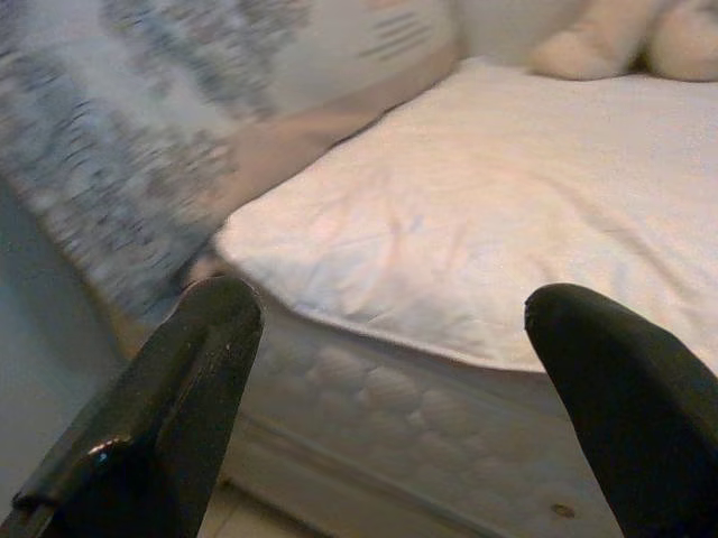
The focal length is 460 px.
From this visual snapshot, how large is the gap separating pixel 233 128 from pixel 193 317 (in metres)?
0.607

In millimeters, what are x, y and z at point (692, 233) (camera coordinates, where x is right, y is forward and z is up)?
(364, 506, 42)

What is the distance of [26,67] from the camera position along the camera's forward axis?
1.531 ft

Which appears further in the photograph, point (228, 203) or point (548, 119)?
point (548, 119)

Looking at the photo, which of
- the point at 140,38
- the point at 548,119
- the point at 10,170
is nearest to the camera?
the point at 10,170

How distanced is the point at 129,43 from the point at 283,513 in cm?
80.9

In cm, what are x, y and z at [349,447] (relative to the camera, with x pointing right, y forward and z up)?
(-2.0, 60.5, -23.3)

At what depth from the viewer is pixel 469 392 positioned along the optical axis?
452 mm

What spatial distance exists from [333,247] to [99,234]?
0.871ft

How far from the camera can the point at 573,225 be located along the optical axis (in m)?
0.539

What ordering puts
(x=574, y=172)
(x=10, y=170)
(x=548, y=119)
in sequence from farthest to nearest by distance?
1. (x=548, y=119)
2. (x=574, y=172)
3. (x=10, y=170)

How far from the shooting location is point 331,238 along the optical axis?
563 millimetres

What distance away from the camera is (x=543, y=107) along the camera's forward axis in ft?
3.227

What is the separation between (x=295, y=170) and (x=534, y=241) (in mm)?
401

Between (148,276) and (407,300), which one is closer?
(407,300)

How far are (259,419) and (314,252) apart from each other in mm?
298

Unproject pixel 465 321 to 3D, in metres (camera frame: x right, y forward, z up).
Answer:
(0.098, 0.447, -0.048)

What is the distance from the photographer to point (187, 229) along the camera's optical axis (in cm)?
58.8

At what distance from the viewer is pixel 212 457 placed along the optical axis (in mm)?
77

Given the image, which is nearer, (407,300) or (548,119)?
(407,300)

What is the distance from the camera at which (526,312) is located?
0.346ft

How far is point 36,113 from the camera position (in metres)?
0.468

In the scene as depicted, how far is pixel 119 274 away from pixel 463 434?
0.436m
